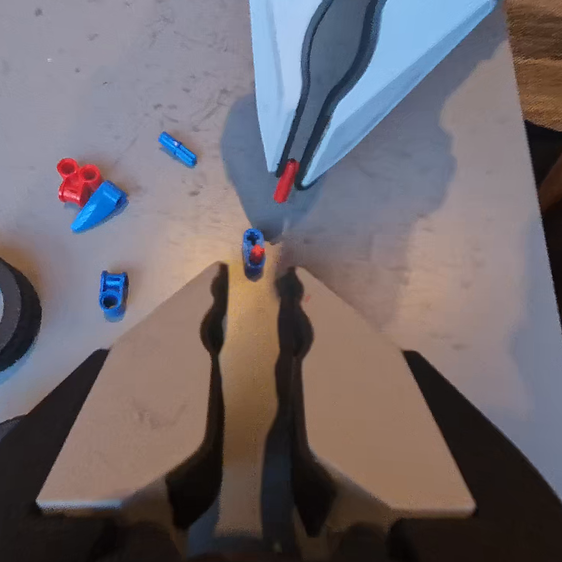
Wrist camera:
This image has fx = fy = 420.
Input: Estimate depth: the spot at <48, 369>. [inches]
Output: 5 in
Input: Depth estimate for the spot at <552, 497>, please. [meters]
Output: 0.06 m
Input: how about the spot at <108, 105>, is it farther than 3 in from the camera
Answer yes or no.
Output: yes
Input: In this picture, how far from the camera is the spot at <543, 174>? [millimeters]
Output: 313 mm
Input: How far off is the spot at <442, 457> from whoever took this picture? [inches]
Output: 3 in
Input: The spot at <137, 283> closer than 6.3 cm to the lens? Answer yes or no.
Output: no
